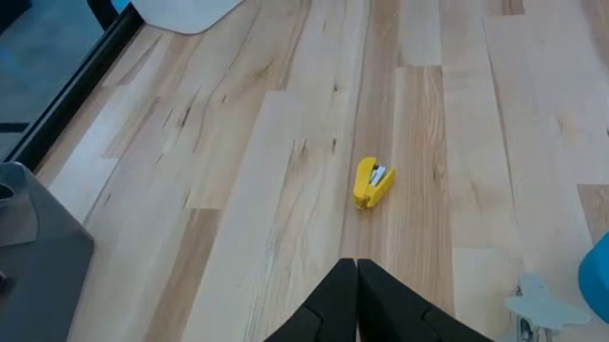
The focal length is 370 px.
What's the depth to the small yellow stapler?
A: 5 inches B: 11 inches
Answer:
B
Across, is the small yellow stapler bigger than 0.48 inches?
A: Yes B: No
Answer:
A
